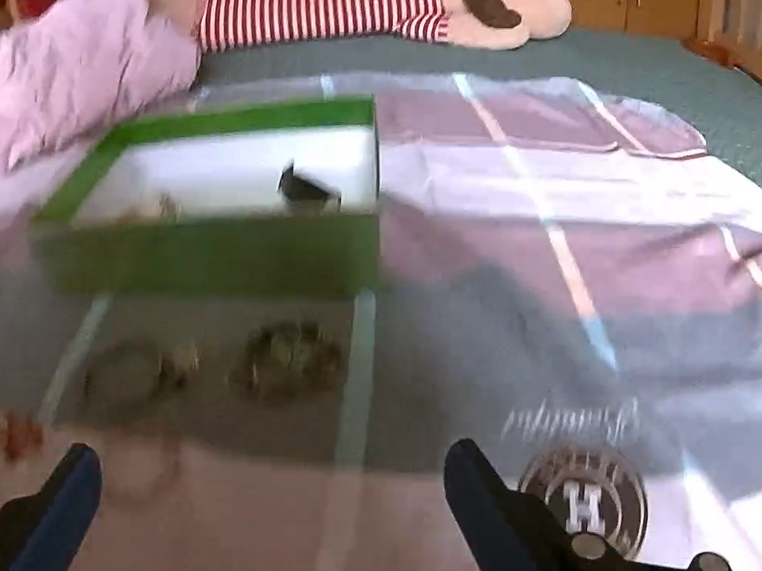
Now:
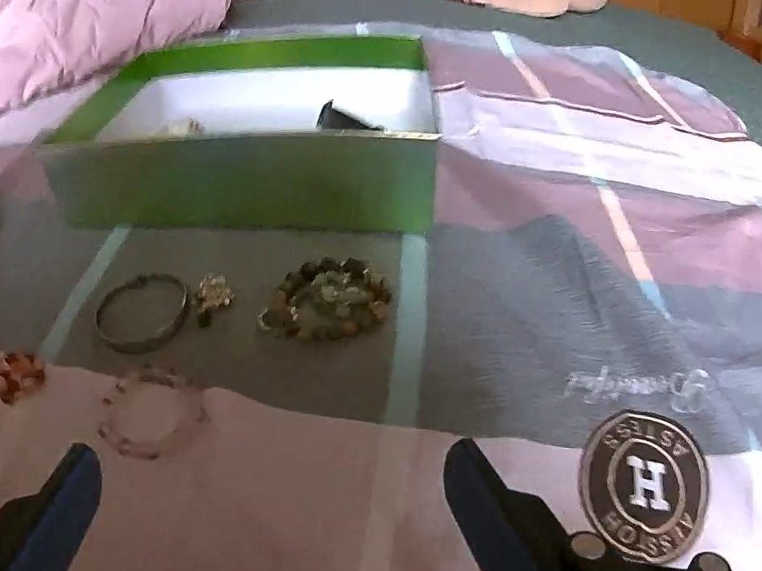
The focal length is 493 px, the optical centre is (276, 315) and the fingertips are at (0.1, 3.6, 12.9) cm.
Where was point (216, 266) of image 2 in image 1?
[187, 331]
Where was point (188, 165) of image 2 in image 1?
[160, 240]
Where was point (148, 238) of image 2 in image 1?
[128, 304]
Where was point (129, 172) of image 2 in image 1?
[107, 249]
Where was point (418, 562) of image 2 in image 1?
out of view
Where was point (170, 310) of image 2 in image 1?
[148, 373]
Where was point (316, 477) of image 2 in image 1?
[275, 519]
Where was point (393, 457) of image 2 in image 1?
[342, 501]
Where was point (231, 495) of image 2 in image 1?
[203, 535]
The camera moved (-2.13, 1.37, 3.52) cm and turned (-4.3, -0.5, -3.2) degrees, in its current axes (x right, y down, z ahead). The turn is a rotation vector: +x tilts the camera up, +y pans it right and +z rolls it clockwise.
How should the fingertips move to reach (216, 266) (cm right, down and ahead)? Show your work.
Match in image 1: (187, 331)
Lens distortion: small
With the camera's turn undone = (187, 331) rotated by (4.3, 0.5, 3.2) degrees = (192, 289)
Shift in x = 192 − 216 = -24 px
Pixels from centre = 192 − 276 = -84 px
Depth = (focal length × move right − pixels from centre × move ahead) ÷ shift = (493 × (-2.13) − (-84) × 3.52) ÷ (-24) = (-1050.09 − (-295.68)) ÷ (-24) = -754.41 ÷ (-24) = 31.4 cm
Right of the camera = (x − centre x) × depth ÷ focal length = (216 − 276) × 31.4 ÷ 493 = -3.8 cm
Down from the camera = (y − centre y) × depth ÷ focal length = (266 − 315) × 31.4 ÷ 493 = -3.1 cm
From the fingertips = (right, down, depth) − fingertips = (-3.8, -3.1, 31.4) − (0.1, 3.6, 12.9) = (-3.9, -6.7, 18.5) cm
Is that point where the fingertips would close? no
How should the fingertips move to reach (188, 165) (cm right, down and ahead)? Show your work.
Match in image 1: (160, 240)
Lens distortion: too large to triangulate
Depth ≈ 29.5 cm
Right of the camera ≈ -5.6 cm
Down from the camera ≈ -9.3 cm
From the fingertips = (right, down, depth) − fingertips = (-5.6, -9.3, 29.5) − (0.1, 3.6, 12.9) = (-5.7, -12.9, 16.6) cm
Is that point where the fingertips would close? no
